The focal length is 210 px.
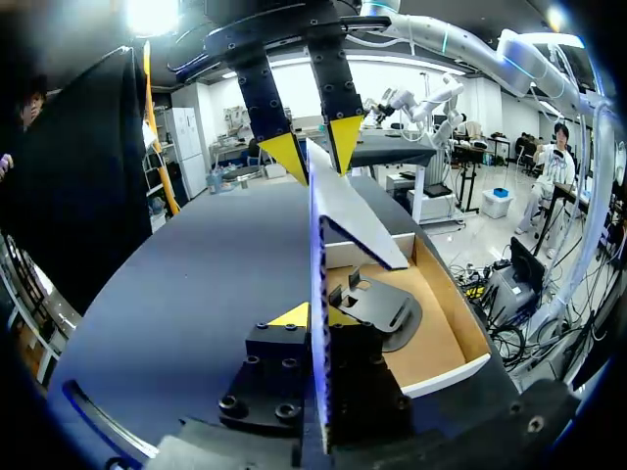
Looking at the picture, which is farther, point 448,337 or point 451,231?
point 451,231

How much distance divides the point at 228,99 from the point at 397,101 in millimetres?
4491

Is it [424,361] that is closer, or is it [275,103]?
[275,103]

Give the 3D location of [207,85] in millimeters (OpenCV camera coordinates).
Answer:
(-2668, -3577, 3672)

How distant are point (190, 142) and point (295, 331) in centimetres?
462.1

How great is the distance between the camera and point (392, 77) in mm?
3615

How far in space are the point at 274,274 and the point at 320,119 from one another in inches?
183.61

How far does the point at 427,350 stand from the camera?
0.499ft

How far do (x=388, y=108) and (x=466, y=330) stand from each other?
1.459 m

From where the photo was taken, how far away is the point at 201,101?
11.594 feet

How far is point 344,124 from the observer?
4.23 inches

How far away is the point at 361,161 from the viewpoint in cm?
122.9

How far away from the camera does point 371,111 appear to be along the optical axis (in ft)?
6.010

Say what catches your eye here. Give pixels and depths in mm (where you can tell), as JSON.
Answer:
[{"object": "lid", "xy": [343, 206]}, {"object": "stand", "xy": [382, 308], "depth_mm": 187}]

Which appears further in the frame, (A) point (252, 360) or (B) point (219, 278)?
(B) point (219, 278)

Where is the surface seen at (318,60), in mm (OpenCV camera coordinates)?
(2, -101, 92)

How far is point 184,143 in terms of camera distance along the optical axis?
3.236 m

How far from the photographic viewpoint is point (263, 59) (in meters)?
0.087
